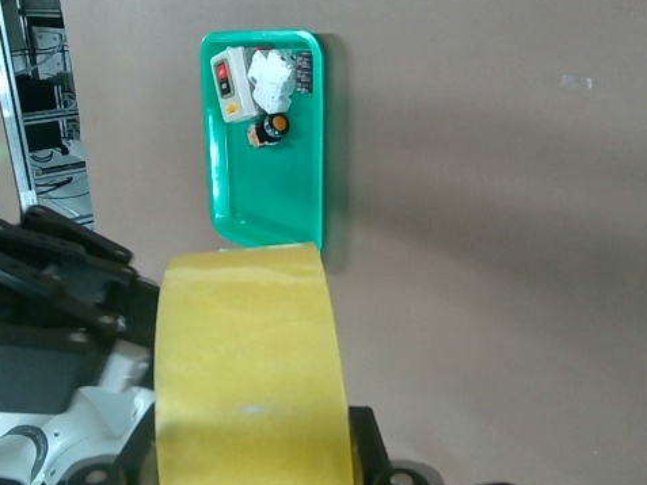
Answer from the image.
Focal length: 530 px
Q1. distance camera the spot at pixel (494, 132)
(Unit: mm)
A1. 557 mm.

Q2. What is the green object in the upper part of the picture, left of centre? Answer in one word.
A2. Tray

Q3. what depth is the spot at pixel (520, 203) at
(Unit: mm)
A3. 560 mm.

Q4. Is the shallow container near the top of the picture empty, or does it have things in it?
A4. It has a few small items in it, with much of its floor still clear.

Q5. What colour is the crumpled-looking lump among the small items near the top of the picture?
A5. White

